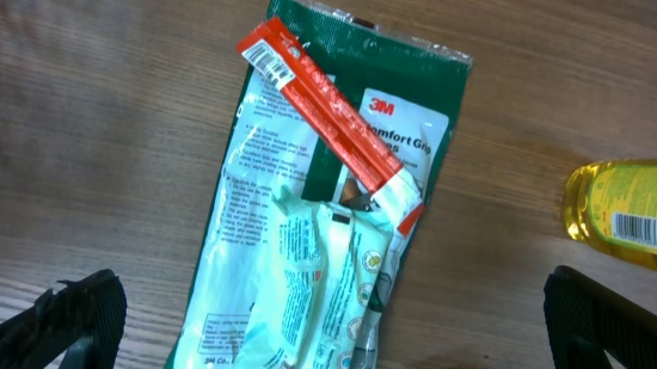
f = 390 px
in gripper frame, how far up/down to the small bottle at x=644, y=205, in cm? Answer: The up/down offset of the small bottle at x=644, y=205 from the tool axis, in gripper coordinates, is 4.9 cm down.
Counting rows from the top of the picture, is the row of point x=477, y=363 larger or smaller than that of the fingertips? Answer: The row number is larger for point x=477, y=363.
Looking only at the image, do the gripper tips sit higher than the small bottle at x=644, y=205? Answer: No.
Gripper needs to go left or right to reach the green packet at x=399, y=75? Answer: Relative to the gripper, the green packet at x=399, y=75 is on the right.
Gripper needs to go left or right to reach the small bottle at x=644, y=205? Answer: Relative to the gripper, the small bottle at x=644, y=205 is on the right.
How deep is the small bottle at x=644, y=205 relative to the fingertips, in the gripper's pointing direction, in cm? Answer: Measured along the approach axis, the fingertips are short of the small bottle at x=644, y=205 by 11.1 cm.
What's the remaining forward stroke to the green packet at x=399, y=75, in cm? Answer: In the gripper's forward direction, the gap from the tips to the green packet at x=399, y=75 measures 18.3 cm.
